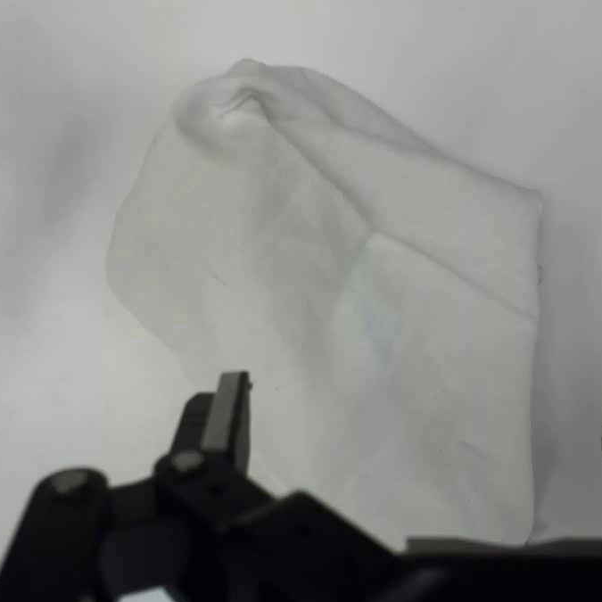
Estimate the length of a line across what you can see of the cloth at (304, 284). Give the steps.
True size: about 21.1 cm
Endpoints: (128, 196), (530, 399)
Apparent size = sqrt((530 - 128)^2 + (399 - 196)^2) = 450 px
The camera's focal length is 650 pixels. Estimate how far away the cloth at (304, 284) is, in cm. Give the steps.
Depth = focal length * true size / apparent size = 650 * 21.1 / 450 = 30.5 cm
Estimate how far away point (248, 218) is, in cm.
28.9
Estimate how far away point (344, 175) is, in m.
0.314
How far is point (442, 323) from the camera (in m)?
0.313
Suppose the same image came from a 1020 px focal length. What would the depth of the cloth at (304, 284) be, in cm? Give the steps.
Depth = focal length * true size / apparent size = 1020 * 21.1 / 450 = 47.8 cm
